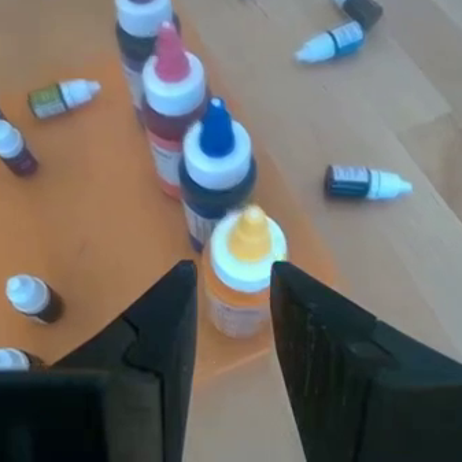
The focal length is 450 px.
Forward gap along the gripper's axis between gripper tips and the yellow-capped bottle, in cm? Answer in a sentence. The forward offset of the yellow-capped bottle from the gripper's fingertips along the gripper's pointing direction is 4.5 cm.
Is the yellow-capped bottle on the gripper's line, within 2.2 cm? Yes
